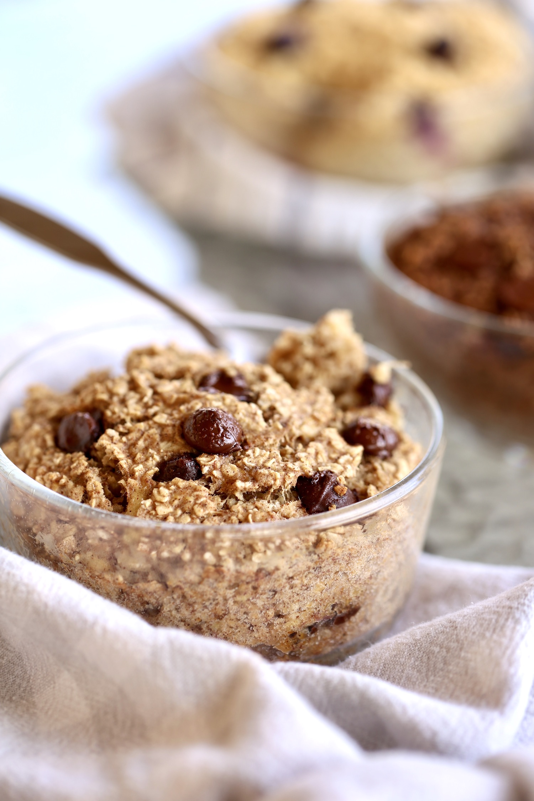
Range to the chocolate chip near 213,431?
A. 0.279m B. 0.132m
A
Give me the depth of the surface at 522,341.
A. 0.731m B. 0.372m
B
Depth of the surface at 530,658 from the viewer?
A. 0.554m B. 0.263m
B
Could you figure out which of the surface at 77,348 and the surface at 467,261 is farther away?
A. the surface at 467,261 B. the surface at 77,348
A
